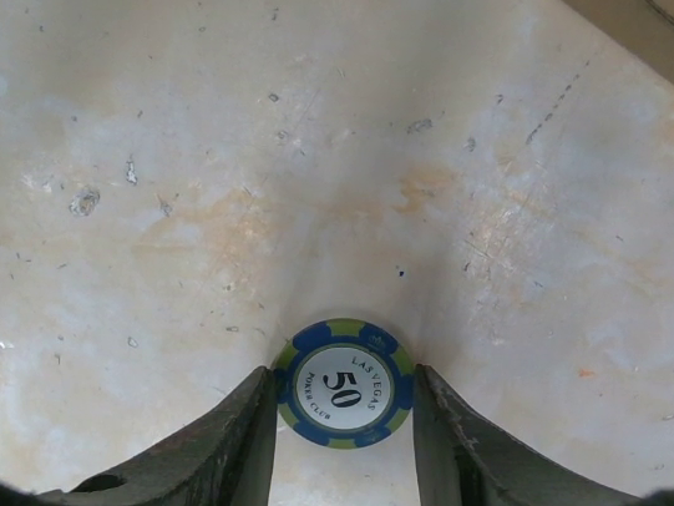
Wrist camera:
fingertip distance (the blue poker chip): 4 mm
